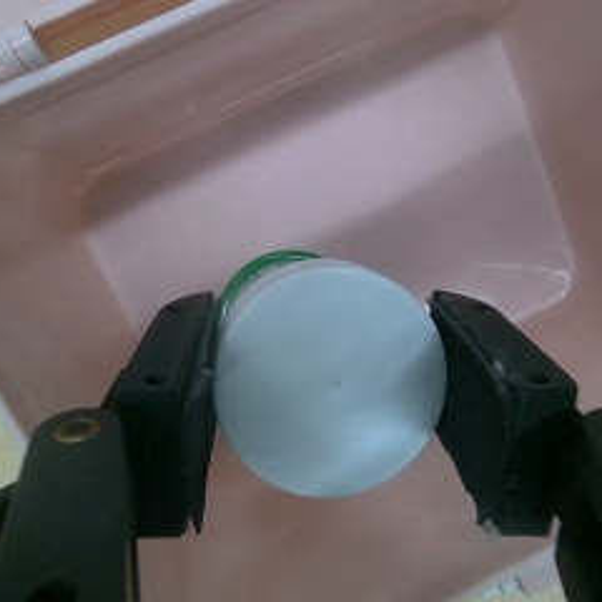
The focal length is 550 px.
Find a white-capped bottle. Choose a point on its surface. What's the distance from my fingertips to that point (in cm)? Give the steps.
Where the fingertips would meet: at (320, 332), depth ≈ 11.2 cm
White-capped bottle: at (324, 374), depth ≈ 9.2 cm
Forward = object depth − fingertip depth = 9.2 − 11.2 = -2.0 cm
Right of the fingertips ≈ -0.1 cm
Down from the fingertips ≈ 0.6 cm
Total distance = √(forward² + right² + down²) = √((-2.0)² + (-0.1)² + 0.6²) = 2.1 cm
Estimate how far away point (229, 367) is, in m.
0.091
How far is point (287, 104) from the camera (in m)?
0.234
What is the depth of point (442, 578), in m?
0.150
